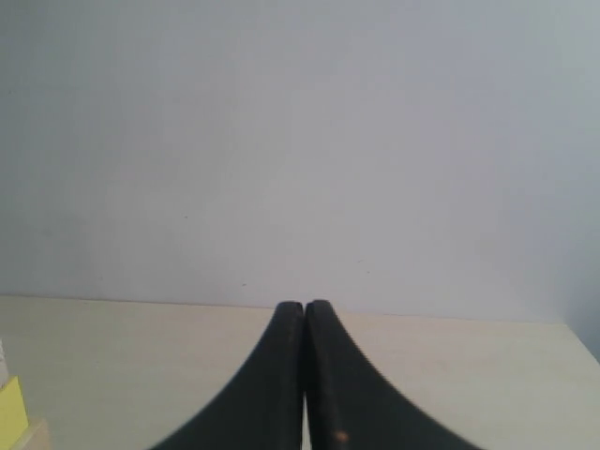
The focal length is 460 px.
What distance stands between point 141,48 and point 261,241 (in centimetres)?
35.3

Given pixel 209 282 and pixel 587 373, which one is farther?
pixel 209 282

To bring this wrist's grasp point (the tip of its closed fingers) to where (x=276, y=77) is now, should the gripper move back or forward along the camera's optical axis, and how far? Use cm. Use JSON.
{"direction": "forward", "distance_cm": 57.1}

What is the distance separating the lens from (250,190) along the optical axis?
29.83 inches

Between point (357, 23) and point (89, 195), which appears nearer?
point (357, 23)

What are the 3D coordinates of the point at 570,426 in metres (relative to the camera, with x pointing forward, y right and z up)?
(0.582, 0.340, -0.274)

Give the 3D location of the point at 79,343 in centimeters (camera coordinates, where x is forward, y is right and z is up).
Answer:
(71.2, -33.5, -20.8)

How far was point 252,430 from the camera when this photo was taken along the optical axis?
64mm

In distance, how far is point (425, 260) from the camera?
78.0 centimetres

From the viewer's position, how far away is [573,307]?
0.792 metres

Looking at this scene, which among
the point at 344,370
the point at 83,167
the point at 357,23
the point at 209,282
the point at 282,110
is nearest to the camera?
the point at 344,370

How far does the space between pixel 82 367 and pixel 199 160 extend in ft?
1.135

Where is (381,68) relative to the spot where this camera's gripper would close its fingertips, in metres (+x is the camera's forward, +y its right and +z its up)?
(0.557, 0.119, 0.236)

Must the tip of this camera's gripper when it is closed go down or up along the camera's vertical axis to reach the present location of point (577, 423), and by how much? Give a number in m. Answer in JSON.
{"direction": "down", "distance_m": 0.239}

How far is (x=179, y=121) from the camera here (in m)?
0.724

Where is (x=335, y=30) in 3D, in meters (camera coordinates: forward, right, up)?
(0.662, 0.052, 0.252)

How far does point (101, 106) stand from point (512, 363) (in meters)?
0.738

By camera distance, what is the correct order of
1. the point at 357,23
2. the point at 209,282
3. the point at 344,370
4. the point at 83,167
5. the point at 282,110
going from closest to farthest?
the point at 344,370, the point at 357,23, the point at 282,110, the point at 83,167, the point at 209,282

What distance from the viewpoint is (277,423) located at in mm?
66

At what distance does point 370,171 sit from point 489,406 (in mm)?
367

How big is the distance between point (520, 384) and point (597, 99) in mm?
422

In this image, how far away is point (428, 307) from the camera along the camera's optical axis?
0.812m

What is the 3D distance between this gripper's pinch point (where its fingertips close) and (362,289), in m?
0.705

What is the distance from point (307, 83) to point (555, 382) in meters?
0.558

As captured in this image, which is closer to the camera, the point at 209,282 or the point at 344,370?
the point at 344,370

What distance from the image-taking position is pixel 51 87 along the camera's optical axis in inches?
28.30

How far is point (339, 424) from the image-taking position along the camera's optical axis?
66mm
